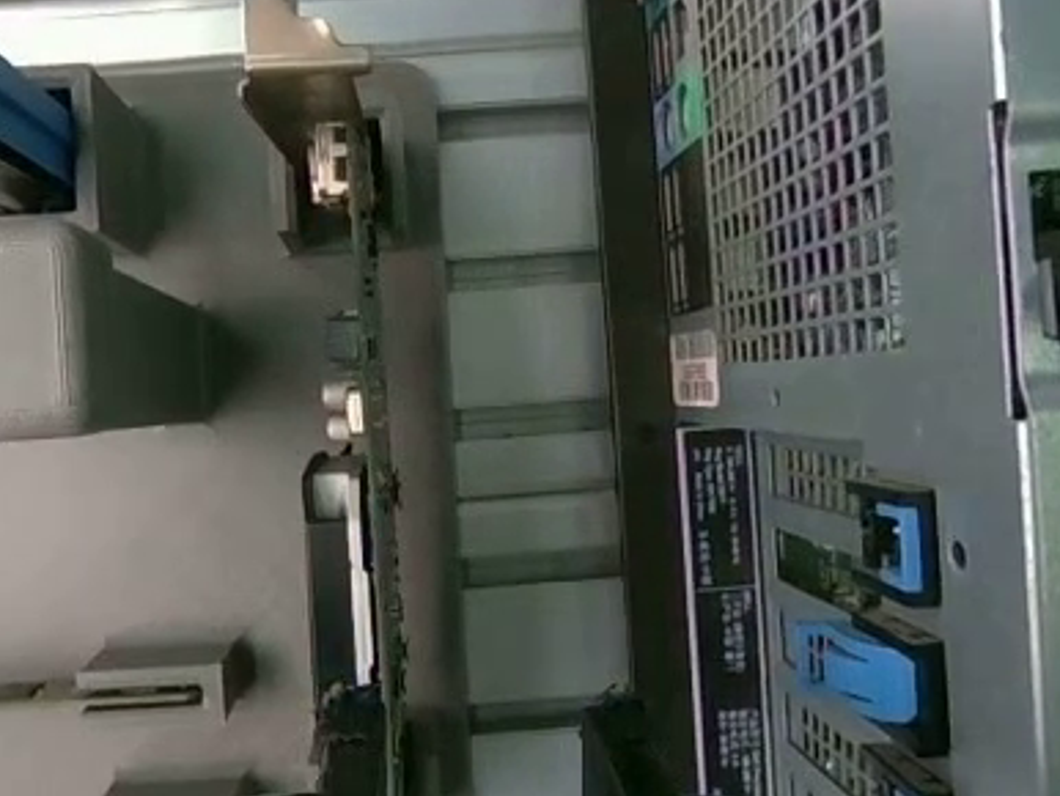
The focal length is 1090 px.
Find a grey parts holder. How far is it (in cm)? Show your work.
Pixel: (17, 336)
Opposite edges: (38, 221), (49, 438)
Apparent size = √((49 − 38)² + (438 − 221)²) = 217 px
True size ≈ 2.9 cm
Depth = focal length × true size / apparent size = 1090 × 2.9 / 217 = 14.6 cm
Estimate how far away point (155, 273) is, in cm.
28.3
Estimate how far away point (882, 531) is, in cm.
15.8
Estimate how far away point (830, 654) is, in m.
0.163
